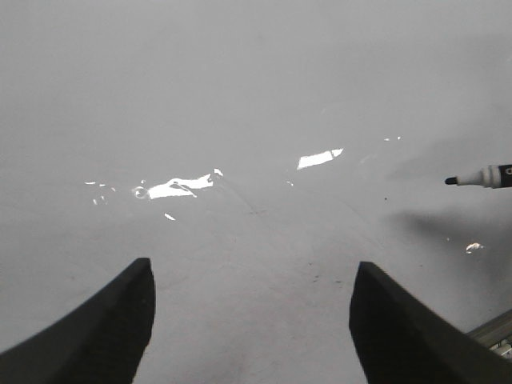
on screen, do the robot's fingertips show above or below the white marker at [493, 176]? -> below
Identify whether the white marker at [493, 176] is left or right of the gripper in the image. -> right
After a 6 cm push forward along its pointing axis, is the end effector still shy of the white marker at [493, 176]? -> yes
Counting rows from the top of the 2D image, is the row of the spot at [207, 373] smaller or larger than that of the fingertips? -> larger
